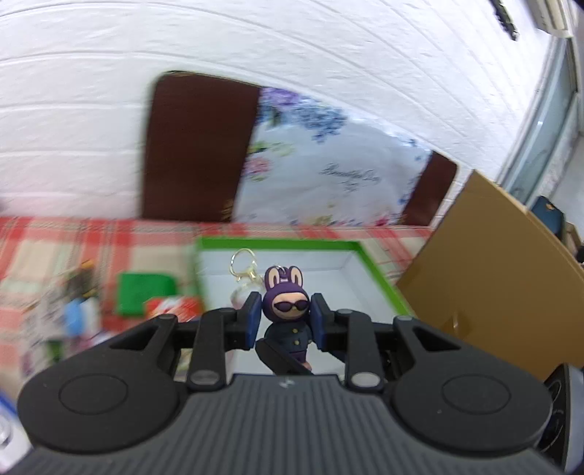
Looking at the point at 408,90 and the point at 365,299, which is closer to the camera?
the point at 365,299

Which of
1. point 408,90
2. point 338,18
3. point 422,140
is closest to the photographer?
point 338,18

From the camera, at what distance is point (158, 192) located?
1.321 feet

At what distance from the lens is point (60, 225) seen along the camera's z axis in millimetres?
325

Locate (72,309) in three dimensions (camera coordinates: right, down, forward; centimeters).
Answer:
(-19.9, 6.9, 19.2)

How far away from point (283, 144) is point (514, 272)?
0.401m

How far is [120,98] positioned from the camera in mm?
297

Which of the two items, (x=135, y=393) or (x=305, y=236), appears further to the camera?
(x=305, y=236)

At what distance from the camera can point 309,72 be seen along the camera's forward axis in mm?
389

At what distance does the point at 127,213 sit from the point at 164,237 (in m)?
0.090

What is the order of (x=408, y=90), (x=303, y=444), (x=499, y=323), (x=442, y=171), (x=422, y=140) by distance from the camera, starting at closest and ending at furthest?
(x=303, y=444) < (x=499, y=323) < (x=408, y=90) < (x=422, y=140) < (x=442, y=171)

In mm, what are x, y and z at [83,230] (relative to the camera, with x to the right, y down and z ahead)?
(-314, -9, 341)

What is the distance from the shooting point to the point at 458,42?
432 mm

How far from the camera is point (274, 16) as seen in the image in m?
0.306

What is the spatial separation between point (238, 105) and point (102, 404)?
15.65 inches

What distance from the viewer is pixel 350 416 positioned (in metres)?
0.045

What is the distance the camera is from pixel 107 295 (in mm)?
283

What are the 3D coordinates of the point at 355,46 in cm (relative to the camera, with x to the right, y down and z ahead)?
(12.3, -33.0, 38.1)

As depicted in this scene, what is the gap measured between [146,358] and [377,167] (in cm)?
58.0

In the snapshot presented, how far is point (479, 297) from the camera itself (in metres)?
0.311

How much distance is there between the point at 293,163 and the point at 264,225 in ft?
0.437

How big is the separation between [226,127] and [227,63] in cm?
10.0

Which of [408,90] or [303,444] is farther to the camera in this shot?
[408,90]
